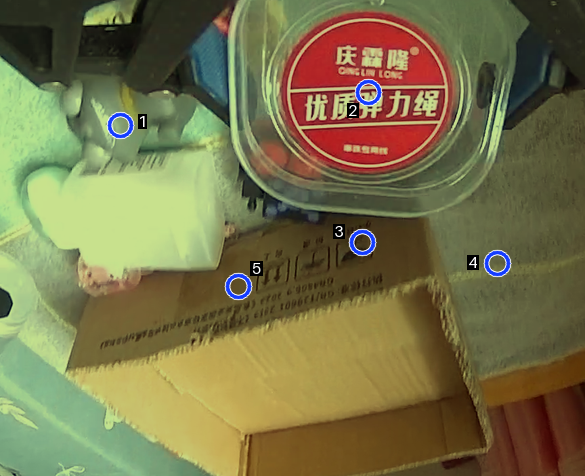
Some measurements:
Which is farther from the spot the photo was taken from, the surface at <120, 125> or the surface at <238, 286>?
The surface at <238, 286>
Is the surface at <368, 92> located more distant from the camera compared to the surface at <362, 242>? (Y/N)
N
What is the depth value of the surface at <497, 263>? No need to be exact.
0.32 m
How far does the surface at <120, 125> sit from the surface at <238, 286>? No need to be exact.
0.11 m
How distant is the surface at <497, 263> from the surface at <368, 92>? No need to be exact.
0.24 m
